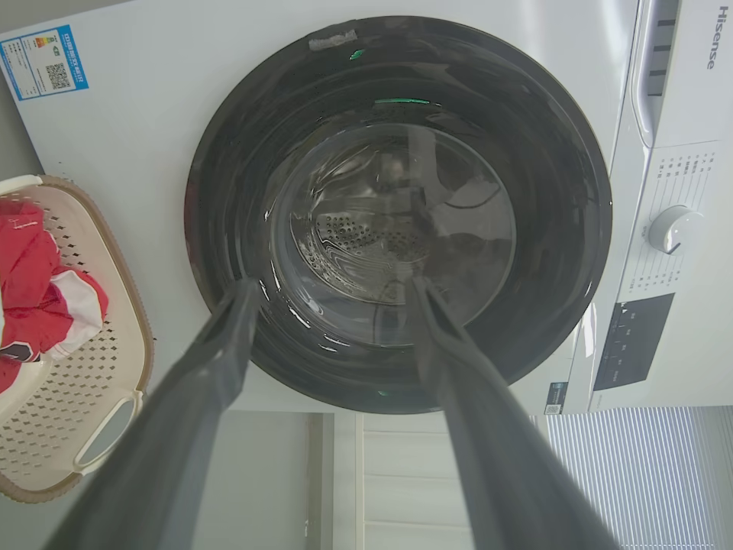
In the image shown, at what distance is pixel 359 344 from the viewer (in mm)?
556

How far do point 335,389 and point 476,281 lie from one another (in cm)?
24.9

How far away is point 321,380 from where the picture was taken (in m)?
0.535

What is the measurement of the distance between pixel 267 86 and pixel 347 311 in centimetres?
32.9

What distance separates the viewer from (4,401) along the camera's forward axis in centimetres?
42.6

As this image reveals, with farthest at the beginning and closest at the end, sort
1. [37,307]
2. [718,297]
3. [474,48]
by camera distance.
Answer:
[718,297], [37,307], [474,48]

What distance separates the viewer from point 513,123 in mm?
375

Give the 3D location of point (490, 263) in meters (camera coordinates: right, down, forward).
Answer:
(0.157, -0.015, 0.483)

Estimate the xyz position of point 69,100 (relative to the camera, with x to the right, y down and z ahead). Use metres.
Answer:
(-0.368, -0.217, 0.426)

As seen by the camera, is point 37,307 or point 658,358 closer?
point 37,307

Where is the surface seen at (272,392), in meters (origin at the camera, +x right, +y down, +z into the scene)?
(-0.154, 0.193, 0.611)

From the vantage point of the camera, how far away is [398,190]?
480 mm

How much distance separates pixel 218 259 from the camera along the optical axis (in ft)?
1.529

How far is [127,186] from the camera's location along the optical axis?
18.49 inches

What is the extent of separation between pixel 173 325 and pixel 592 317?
0.597 meters

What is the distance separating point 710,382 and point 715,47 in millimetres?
506

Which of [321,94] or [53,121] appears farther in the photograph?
[53,121]

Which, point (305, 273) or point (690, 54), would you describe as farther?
point (305, 273)

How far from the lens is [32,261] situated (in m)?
0.365

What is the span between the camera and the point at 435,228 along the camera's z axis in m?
0.491

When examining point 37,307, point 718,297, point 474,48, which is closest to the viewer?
point 474,48

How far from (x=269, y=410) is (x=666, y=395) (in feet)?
2.127

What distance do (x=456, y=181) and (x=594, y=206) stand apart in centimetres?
14.7
